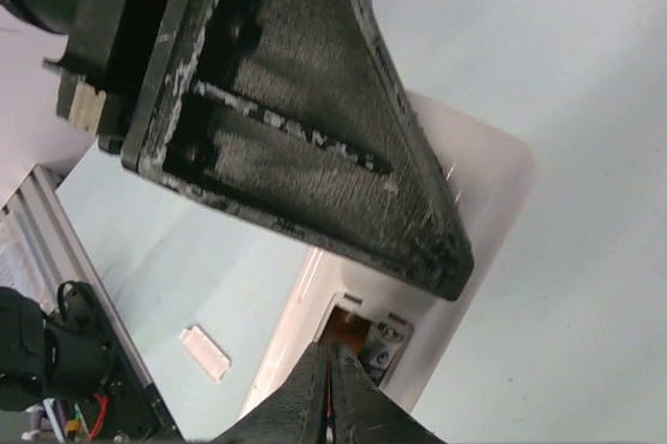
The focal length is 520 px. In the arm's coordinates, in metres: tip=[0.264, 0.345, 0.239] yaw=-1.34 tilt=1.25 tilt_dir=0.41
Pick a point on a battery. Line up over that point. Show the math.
Battery: at (384, 339)
Spot straight below the gripper: (489, 412)
Gap right in the image ≈ 0.017 m, ignoring height (the point only appears left of the landing spot because of the viewpoint)
Gap up in the image ≈ 0.002 m
Image right, in the arm's axes = (cos(yaw), sin(yaw)) = (cos(-1.34), sin(-1.34)) = (0.229, -0.973)
Image up, in the arm's axes = (-sin(yaw), cos(yaw)) = (0.973, 0.229)
Move = gap right · image right + gap up · image up = 0.017 · (0.229, -0.973) + 0.002 · (0.973, 0.229) = (0.006, -0.016) m
Goal = tip + move = (0.264, 0.345) + (0.006, -0.016) = (0.270, 0.329) m
Distance to move = √(0.006² + (-0.016)²) = 0.017 m
Lined up before the move (within 0.02 m)? 0.017 < 0.02, so yes
